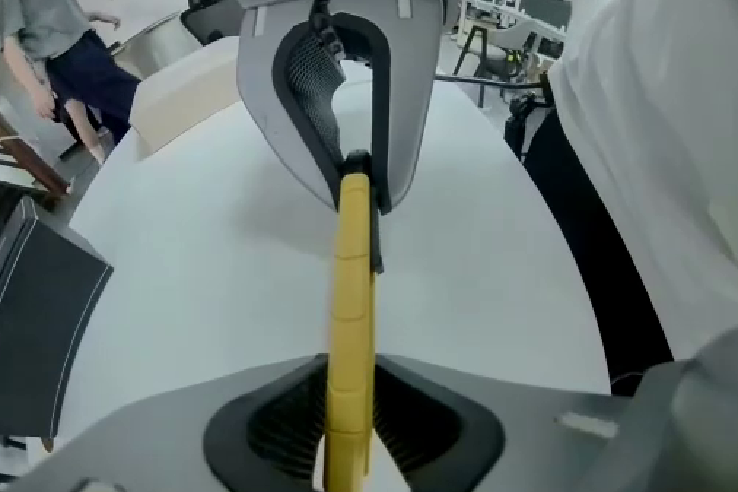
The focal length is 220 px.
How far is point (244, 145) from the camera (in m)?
0.208
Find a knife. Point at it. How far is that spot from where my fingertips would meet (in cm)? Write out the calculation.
Where the fingertips would meet: pixel (357, 349), depth ≈ 11.0 cm
Knife: pixel (350, 317), depth ≈ 7.0 cm
Ahead = object depth − fingertip depth = 7.0 − 11.0 = -4.0 cm
Right of the fingertips ≈ -0.5 cm
Down from the fingertips ≈ -3.1 cm
Total distance = √(ahead² + right² + down²) = √((-4.0)² + (-0.5)² + (-3.1)²) = 5.1 cm
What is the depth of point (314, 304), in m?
0.126
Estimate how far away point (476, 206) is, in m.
0.146
